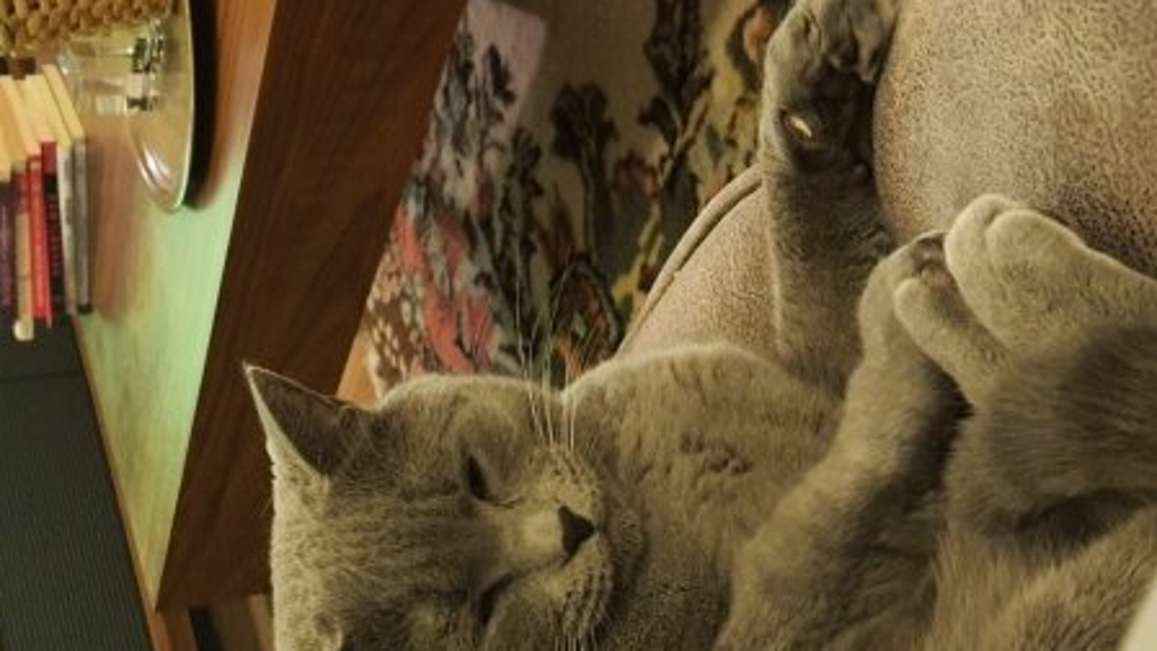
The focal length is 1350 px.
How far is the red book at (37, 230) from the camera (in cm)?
204.1
